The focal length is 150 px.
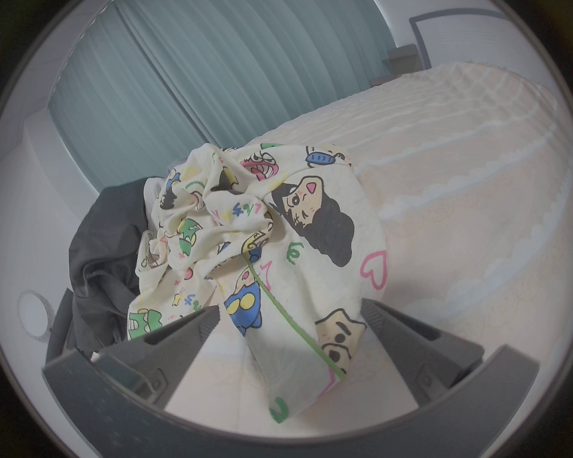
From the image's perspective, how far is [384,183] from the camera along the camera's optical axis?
123 mm

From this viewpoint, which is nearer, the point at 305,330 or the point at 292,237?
the point at 305,330

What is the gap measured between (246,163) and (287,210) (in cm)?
7.3

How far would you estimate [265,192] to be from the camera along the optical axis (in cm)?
11.8

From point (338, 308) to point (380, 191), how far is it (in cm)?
10.3

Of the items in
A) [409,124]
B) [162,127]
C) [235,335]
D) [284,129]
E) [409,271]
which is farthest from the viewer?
[162,127]

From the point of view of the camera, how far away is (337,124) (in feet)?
1.017

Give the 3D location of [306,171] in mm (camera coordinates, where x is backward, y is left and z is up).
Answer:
(-107, -14, 42)

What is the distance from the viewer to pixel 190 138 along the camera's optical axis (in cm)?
99.9

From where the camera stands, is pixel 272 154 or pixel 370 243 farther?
pixel 272 154

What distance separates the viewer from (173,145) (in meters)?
1.012

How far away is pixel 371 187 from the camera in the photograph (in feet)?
0.420

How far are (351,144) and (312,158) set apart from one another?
0.144 meters

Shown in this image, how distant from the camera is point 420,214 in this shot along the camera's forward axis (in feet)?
0.285

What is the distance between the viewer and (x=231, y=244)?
4.86 inches

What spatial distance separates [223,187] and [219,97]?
4.037 ft

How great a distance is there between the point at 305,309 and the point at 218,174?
0.124 meters

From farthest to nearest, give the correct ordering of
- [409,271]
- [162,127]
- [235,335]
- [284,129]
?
[162,127] → [284,129] → [235,335] → [409,271]

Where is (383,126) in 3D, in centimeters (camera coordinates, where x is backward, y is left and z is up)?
(-20.2, -16.3, 17.1)

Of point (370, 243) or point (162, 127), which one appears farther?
point (162, 127)

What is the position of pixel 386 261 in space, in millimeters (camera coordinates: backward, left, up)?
(-81, -60, -20)

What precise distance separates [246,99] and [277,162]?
1.182m

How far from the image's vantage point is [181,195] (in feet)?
0.476
